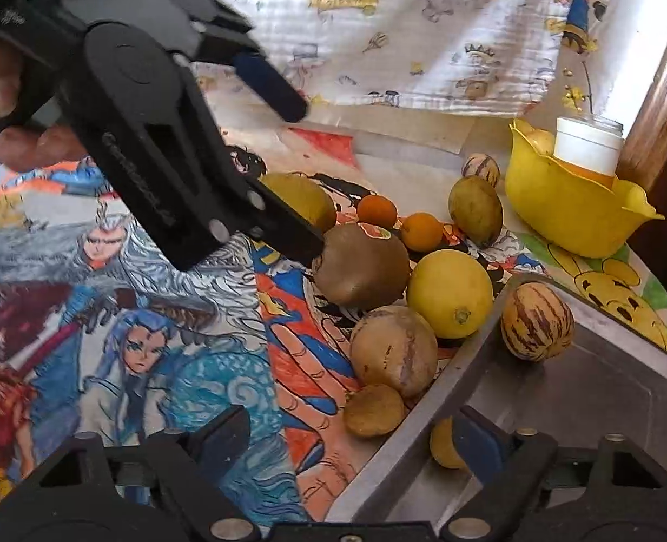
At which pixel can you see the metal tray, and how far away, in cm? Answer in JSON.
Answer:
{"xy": [618, 402], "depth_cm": 22.7}

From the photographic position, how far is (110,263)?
237 mm

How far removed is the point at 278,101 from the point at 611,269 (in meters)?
0.442

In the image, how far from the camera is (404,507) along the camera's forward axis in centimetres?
15.8

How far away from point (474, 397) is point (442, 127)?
1.233ft

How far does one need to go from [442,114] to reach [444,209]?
0.142 m

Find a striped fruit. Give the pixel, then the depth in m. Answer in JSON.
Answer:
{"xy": [536, 324], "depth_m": 0.222}

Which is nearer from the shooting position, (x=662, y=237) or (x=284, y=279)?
(x=284, y=279)

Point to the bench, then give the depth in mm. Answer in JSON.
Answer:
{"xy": [142, 321], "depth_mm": 204}

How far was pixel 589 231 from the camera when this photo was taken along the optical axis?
1.216ft

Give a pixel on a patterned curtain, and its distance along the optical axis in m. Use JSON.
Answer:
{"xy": [401, 24], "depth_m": 0.371}

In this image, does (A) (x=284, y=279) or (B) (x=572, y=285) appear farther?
(B) (x=572, y=285)

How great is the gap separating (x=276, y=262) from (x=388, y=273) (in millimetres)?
83

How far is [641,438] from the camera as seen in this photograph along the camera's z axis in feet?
0.659

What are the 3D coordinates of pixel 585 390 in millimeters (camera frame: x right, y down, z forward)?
(177, 79, 234)

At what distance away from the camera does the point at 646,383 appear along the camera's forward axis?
0.804 feet

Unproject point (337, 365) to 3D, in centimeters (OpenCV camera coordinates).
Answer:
(0.2, 5.2, 22.0)

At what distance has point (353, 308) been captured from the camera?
245mm

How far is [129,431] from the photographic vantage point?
0.158 m

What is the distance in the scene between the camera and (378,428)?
0.174m

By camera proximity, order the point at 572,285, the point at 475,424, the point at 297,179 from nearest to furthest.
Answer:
the point at 475,424 → the point at 297,179 → the point at 572,285
